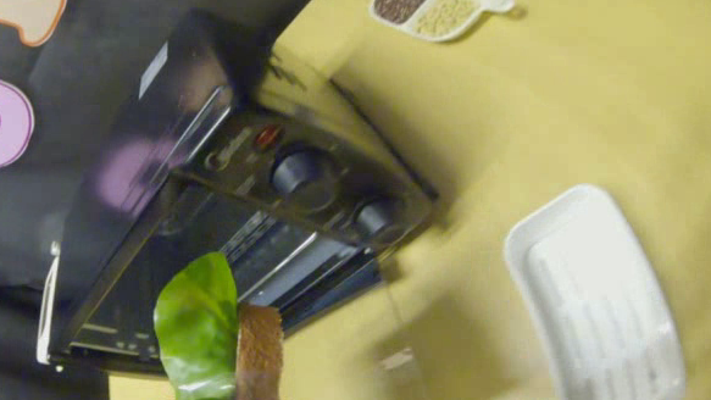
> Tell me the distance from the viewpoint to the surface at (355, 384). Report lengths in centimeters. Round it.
30 centimeters
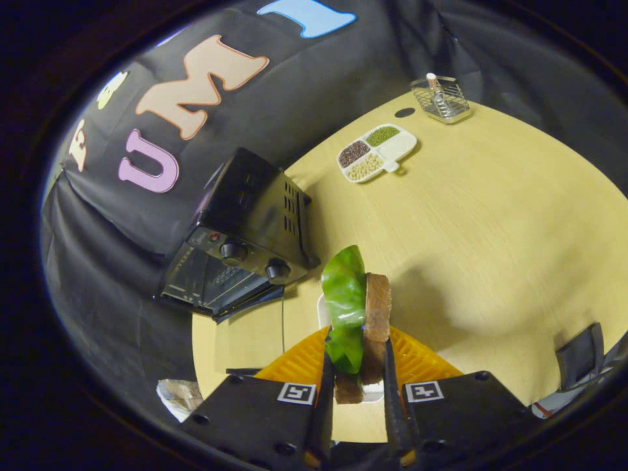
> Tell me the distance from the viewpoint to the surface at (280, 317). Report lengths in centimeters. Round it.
34 centimeters
